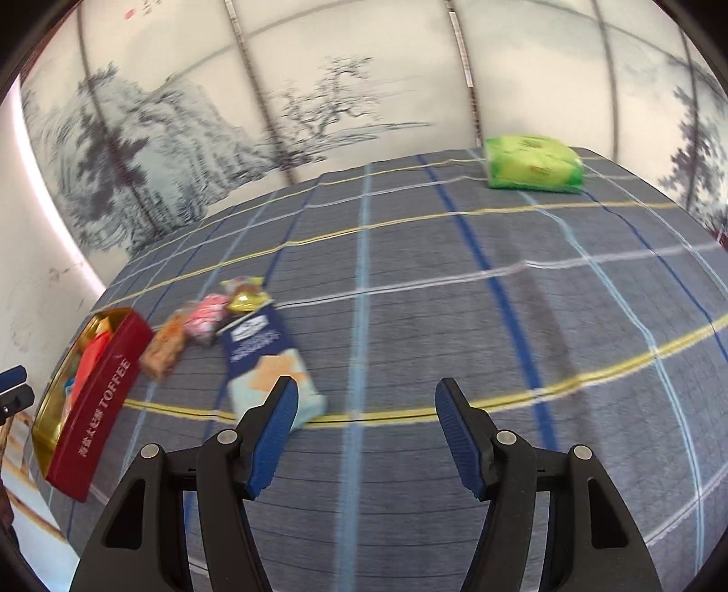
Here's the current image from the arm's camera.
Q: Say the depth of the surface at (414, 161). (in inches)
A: 18.3 inches
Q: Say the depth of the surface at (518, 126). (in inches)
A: 20.1 inches
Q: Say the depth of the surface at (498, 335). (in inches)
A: 6.4 inches
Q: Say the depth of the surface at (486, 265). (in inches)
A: 8.3 inches
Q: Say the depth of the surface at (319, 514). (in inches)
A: 4.4 inches
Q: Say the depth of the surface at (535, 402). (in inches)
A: 4.9 inches
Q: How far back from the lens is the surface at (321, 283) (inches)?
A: 9.8 inches
